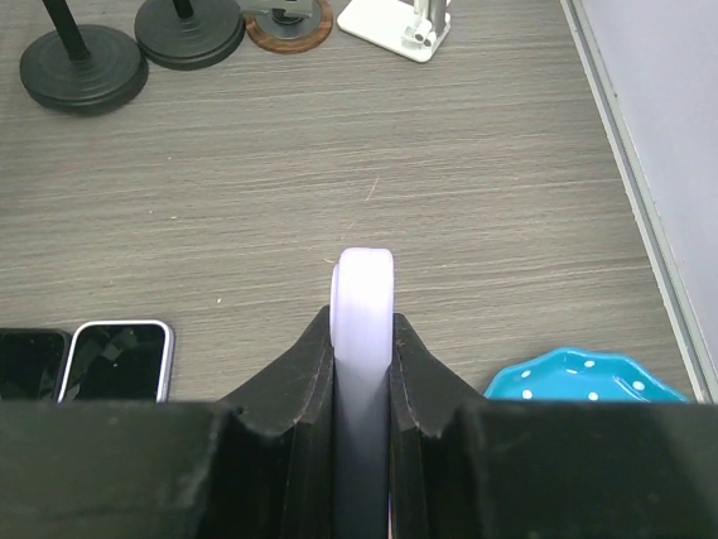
Input: Point <44, 220> from point <444, 336>, distance? In inches, please. Reply in plain English.
Output: Estimated: 14.1 inches.
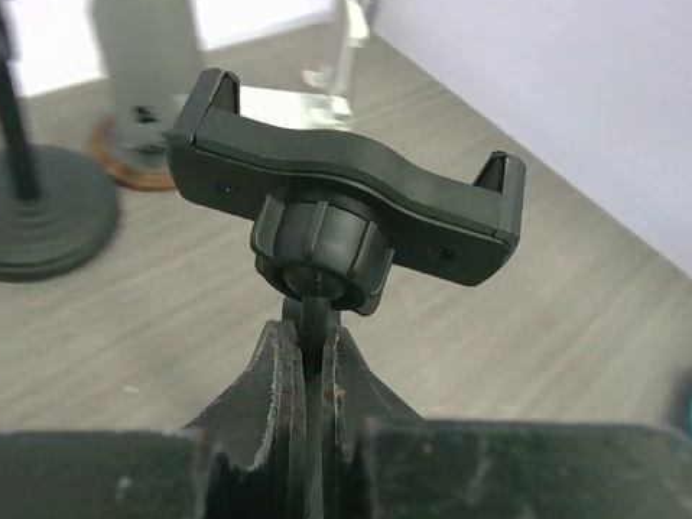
Input: Point <299, 120> from point <3, 340>, distance? In inches, please. Reply in plain English.
Output: Estimated: 11.2 inches.
